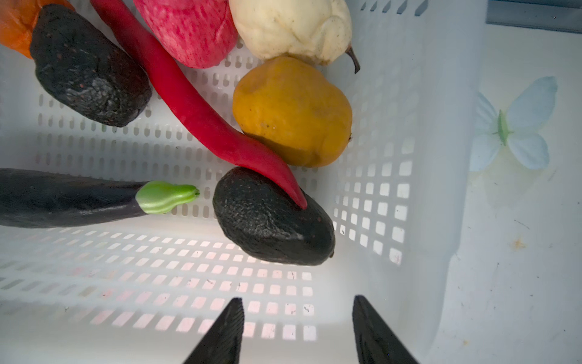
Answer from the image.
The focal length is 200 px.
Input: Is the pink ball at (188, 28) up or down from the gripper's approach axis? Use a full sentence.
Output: For pointing at the pink ball at (188, 28), the required vertical shift in the gripper frame is up.
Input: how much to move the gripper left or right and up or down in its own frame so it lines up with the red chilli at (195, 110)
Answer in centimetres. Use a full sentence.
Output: In the tool frame, pointing the fingers straight at the red chilli at (195, 110) calls for a shift of 7.6 cm to the left and 6.8 cm up.
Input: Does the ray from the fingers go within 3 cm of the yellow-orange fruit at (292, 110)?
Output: nope
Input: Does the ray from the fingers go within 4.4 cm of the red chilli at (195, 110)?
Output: nope
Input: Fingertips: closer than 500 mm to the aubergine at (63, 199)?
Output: yep
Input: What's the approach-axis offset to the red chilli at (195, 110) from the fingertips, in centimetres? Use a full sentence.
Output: For the fingertips to be even with the red chilli at (195, 110), the arm must advance 10.6 cm.
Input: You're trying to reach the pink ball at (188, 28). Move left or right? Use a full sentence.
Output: Relative to the gripper, the pink ball at (188, 28) is on the left.
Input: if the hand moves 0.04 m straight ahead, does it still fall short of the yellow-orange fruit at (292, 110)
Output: yep
